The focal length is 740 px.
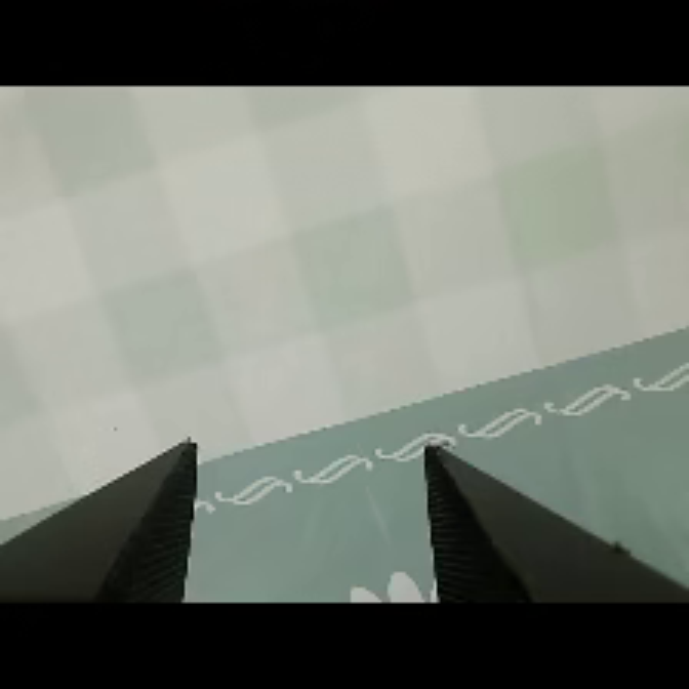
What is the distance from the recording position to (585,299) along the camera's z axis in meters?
0.279

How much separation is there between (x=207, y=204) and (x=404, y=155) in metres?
0.075

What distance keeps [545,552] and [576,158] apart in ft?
0.709

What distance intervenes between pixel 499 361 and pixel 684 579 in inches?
4.92

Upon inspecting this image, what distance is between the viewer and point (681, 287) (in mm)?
277

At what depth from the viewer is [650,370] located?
0.285 m

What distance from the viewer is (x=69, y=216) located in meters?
0.281

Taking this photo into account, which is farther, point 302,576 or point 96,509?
point 302,576

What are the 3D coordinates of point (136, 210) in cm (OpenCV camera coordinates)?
(-7.0, -5.5, 27.9)

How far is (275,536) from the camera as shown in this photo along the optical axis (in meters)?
0.309

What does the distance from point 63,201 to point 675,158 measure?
0.225 meters

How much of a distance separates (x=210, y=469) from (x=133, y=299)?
2.96 inches

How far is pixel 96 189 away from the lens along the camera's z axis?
0.278 meters

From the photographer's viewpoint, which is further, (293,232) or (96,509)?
(293,232)

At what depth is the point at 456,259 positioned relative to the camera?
0.912 ft

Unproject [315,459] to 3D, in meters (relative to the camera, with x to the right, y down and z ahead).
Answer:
(-0.002, 0.042, 0.300)

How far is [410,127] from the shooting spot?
0.875ft

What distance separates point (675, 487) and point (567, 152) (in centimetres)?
14.1

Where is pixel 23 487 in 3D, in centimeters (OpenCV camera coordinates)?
(-12.5, 5.5, 31.0)

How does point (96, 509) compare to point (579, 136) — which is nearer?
point (96, 509)

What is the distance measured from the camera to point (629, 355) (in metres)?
0.284
